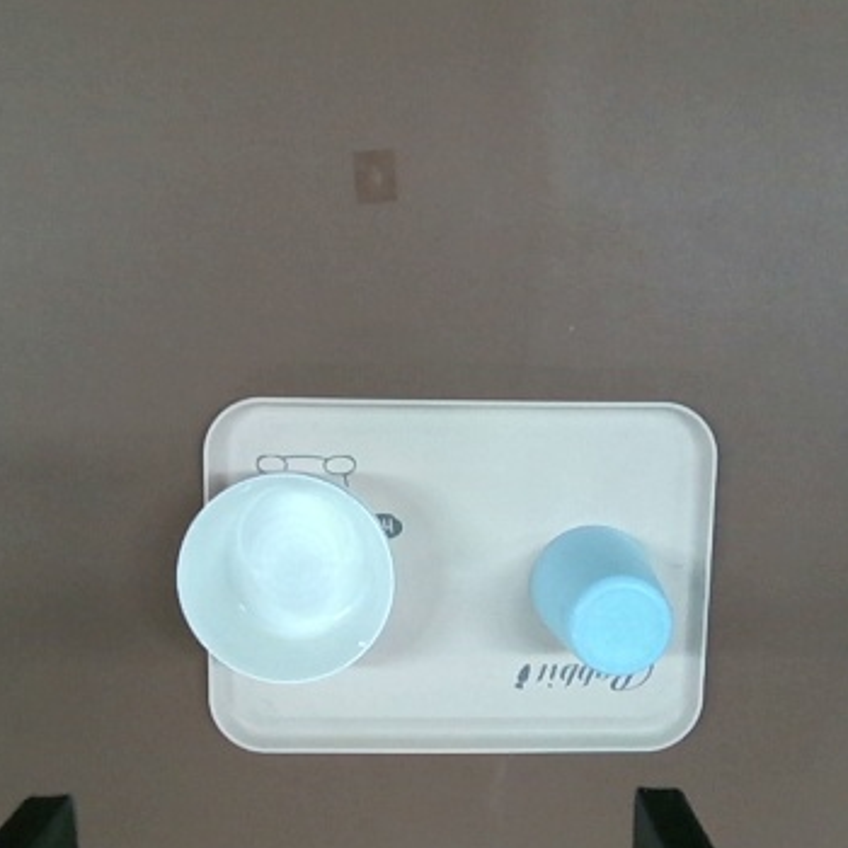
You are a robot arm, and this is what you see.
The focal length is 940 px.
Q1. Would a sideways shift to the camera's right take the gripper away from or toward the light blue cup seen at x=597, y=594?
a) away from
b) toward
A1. b)

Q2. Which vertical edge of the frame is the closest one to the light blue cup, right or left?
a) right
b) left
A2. a)

